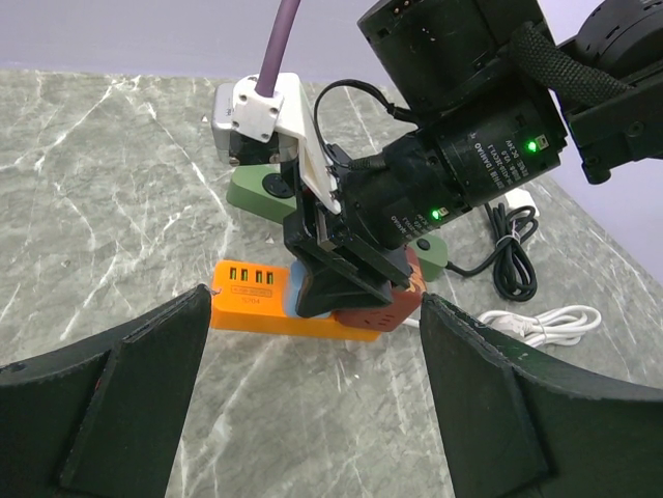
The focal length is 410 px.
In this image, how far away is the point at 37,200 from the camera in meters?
0.349

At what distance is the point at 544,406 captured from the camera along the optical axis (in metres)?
0.063

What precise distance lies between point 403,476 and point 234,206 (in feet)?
0.968

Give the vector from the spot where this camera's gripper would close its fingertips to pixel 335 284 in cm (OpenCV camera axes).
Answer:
(0.9, 0.5, 13.0)

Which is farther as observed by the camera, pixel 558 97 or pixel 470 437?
pixel 558 97

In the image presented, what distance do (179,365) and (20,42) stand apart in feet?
1.612

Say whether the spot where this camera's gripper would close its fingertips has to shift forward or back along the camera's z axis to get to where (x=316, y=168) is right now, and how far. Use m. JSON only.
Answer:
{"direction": "forward", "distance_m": 0.059}

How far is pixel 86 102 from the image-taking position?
0.445m

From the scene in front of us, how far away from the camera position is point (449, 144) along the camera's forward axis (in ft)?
0.680

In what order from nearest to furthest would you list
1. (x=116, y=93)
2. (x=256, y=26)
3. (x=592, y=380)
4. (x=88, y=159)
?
1. (x=592, y=380)
2. (x=88, y=159)
3. (x=116, y=93)
4. (x=256, y=26)

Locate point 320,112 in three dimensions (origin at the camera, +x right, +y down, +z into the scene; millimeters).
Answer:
(-14, -208, 605)

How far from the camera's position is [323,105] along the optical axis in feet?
2.037

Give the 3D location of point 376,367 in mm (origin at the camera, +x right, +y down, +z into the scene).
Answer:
(42, 105, 366)

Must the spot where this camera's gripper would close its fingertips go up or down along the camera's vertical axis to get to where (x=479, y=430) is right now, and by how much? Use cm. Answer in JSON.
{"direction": "down", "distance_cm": 2.3}

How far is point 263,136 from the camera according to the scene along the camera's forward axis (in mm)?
187

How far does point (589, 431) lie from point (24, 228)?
40.0 cm

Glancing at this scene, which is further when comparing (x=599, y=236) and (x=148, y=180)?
(x=599, y=236)

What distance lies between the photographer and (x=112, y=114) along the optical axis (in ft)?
1.467

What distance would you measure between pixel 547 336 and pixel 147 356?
0.455 metres

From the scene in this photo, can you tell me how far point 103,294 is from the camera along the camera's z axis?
0.319 metres

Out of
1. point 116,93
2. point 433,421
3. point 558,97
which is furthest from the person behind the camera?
point 116,93

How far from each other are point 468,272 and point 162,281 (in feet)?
1.112

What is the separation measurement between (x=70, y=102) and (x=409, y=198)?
0.411 metres

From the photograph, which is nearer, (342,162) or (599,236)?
(342,162)

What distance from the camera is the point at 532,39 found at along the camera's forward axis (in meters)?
0.168

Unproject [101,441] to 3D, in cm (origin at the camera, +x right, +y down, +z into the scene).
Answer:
(-4.5, 3.8, 8.0)

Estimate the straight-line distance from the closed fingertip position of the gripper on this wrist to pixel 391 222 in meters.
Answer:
0.099
